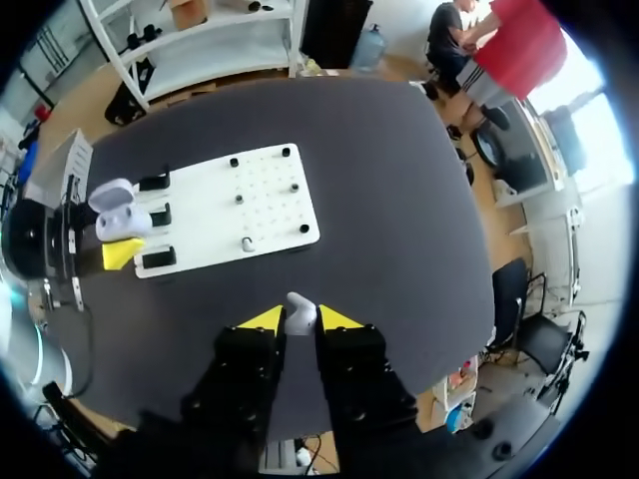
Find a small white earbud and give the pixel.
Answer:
(298,310)

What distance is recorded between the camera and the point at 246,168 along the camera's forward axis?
0.299 meters

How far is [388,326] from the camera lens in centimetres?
29.2

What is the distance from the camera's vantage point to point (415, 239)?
1.053 ft

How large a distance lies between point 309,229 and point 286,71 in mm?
1530

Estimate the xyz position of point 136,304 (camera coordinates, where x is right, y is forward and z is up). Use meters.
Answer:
(-0.279, 0.246, -0.118)

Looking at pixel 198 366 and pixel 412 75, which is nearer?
pixel 198 366

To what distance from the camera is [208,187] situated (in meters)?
0.287

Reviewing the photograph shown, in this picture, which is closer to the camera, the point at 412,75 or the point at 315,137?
the point at 315,137

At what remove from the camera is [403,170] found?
1.119 ft

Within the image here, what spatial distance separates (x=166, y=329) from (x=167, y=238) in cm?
14.5

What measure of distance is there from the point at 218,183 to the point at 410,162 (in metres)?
0.337

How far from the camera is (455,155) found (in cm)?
37.3

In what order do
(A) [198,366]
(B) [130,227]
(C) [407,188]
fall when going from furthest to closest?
(C) [407,188], (A) [198,366], (B) [130,227]

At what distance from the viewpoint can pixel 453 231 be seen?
1.102 ft

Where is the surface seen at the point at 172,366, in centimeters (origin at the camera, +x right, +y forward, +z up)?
(-21.8, 23.7, -21.8)

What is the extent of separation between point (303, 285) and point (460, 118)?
5.248ft

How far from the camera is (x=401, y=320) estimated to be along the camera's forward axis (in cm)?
29.6
